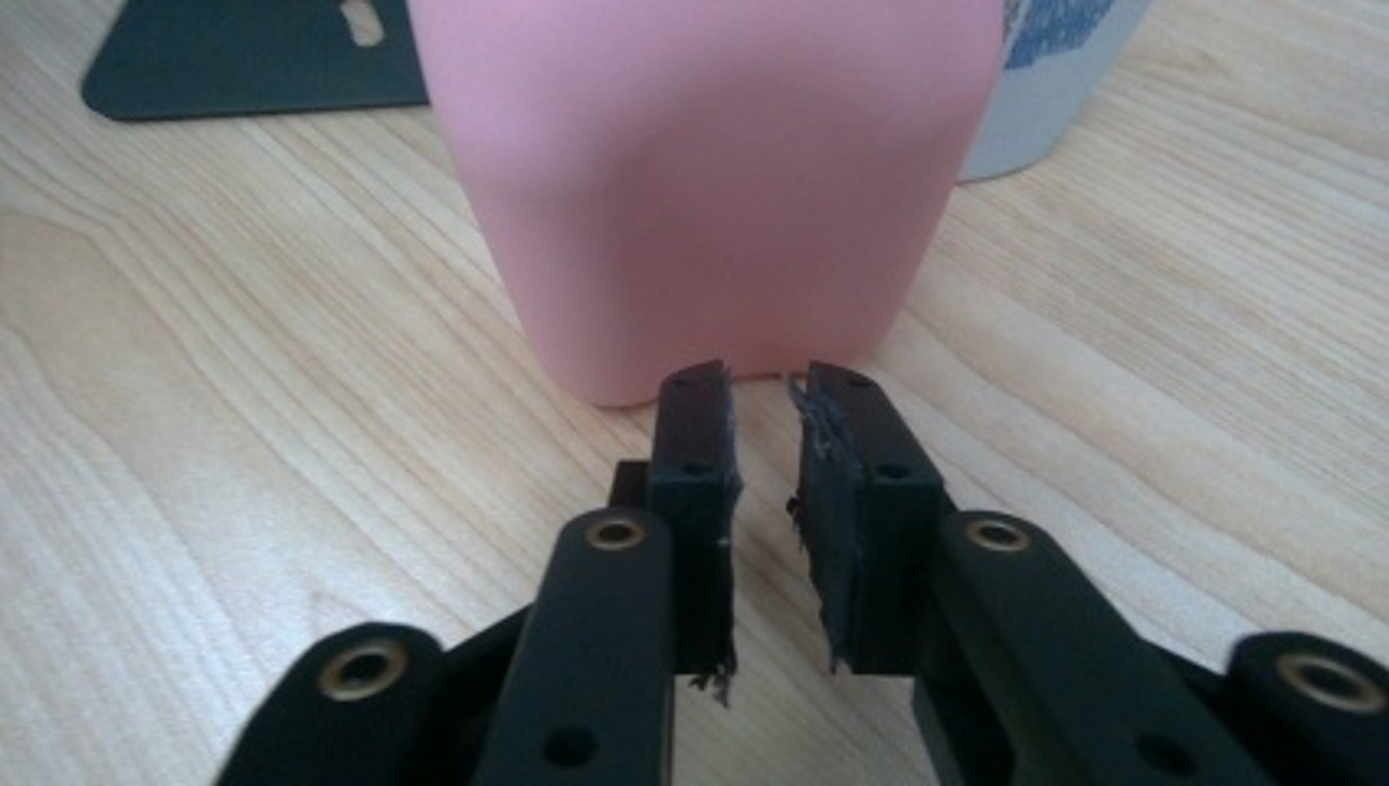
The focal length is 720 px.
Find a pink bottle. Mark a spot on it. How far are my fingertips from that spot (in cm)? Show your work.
Where the fingertips would meet: pixel (749, 433), depth ≈ 11.2 cm
Pink bottle: pixel (705, 145), depth ≈ 8.1 cm
Forward = object depth − fingertip depth = 8.1 − 11.2 = -3.1 cm
Right of the fingertips ≈ -0.7 cm
Down from the fingertips ≈ -3.4 cm
Total distance = √(forward² + right² + down²) = √((-3.1)² + (-0.7)² + (-3.4)²) = 4.7 cm
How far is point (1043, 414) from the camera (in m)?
0.131
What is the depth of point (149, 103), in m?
0.173
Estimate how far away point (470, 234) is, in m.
0.155
